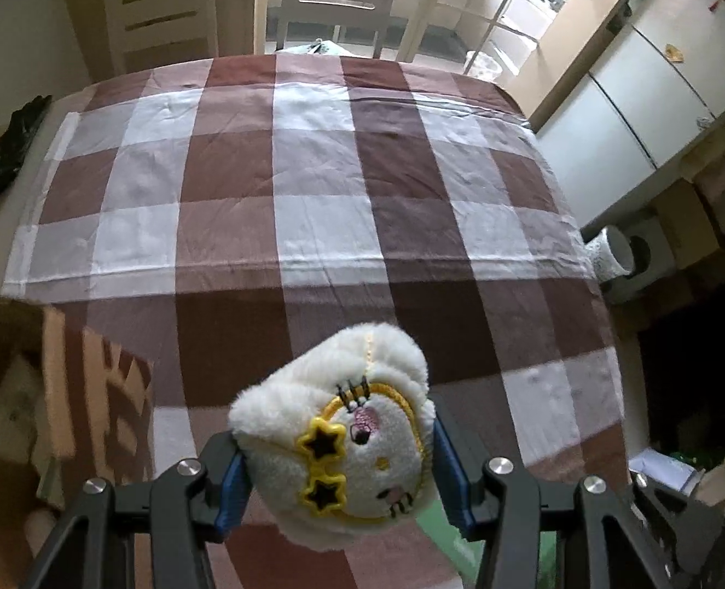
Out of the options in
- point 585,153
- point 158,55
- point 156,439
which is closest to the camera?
point 156,439

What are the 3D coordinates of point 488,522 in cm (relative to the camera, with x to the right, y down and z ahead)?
(2.9, 5.0, 5.9)

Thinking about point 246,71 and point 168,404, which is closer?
point 168,404

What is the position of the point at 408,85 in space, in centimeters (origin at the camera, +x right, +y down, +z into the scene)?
(7.8, -34.1, 47.0)

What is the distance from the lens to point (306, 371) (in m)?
0.10

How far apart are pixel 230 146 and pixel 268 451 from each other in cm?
37.4

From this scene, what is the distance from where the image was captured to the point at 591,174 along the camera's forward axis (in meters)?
1.18

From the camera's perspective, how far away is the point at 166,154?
33.4 cm

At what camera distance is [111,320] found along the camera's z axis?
26.1cm

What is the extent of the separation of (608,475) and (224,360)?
50.7cm

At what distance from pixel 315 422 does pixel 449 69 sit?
2.29 metres

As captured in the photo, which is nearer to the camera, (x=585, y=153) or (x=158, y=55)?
(x=158, y=55)

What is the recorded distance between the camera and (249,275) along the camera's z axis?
0.31 metres

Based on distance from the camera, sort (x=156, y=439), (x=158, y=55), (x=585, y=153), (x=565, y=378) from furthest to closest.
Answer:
(x=585, y=153) > (x=158, y=55) > (x=565, y=378) > (x=156, y=439)

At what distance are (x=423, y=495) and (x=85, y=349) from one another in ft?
0.60

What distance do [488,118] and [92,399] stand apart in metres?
0.62

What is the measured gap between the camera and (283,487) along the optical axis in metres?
0.08

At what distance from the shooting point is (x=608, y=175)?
3.593 ft

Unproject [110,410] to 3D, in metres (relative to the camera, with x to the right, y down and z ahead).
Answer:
(-0.154, 0.069, 0.155)

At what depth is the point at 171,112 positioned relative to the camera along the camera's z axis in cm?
35.8

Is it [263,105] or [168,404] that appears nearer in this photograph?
[168,404]

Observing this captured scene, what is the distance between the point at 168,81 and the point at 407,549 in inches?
26.74

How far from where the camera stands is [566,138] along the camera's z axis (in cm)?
128.0
